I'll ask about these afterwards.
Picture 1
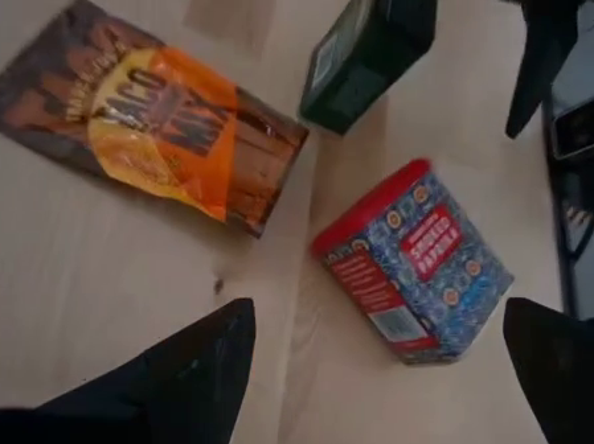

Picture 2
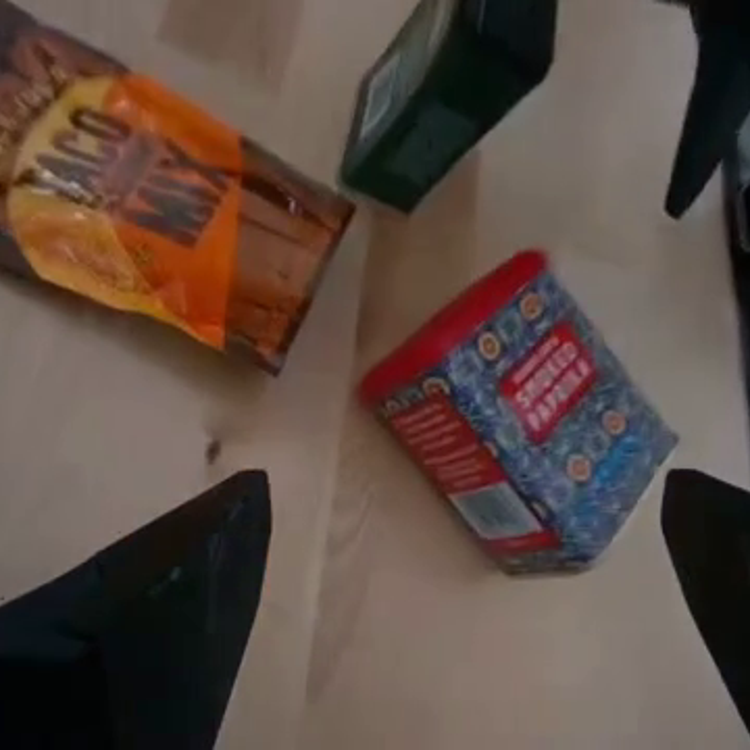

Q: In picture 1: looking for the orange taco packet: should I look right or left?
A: left
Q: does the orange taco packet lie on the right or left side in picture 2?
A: left
